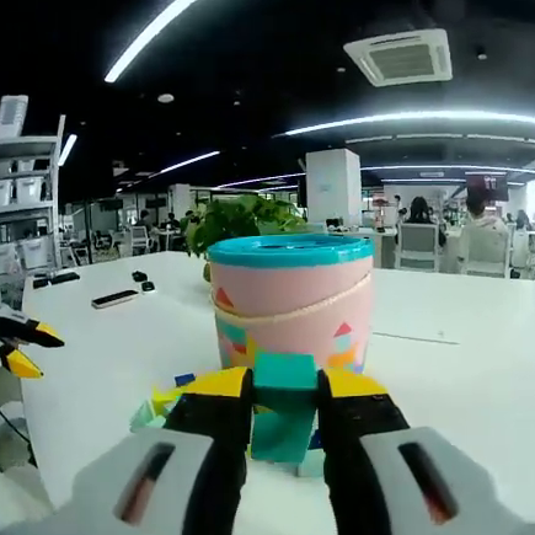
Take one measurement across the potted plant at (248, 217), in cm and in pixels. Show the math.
True size ≈ 32.8 cm
Endpoints: (186, 234), (295, 205)
Size in pixels = sqrt((295 - 186)^2 + (234 - 205)^2) = 113 px
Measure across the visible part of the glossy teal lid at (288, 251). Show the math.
True size ≈ 16.9 cm
Endpoints: (208, 254), (371, 248)
Size in pixels = sqrt((371 - 208)^2 + (254 - 248)^2) = 163 px
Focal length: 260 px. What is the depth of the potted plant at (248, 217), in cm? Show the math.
Distance from the camera = focal length * true size / size in pixels = 260 * 32.8 / 113 = 75.5 cm
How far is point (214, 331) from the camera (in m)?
0.524
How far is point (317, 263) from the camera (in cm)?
22.4
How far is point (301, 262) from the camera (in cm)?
22.2
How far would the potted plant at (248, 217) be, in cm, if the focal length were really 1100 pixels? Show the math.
Distance from the camera = focal length * true size / size in pixels = 1100 * 32.8 / 113 = 319.3 cm
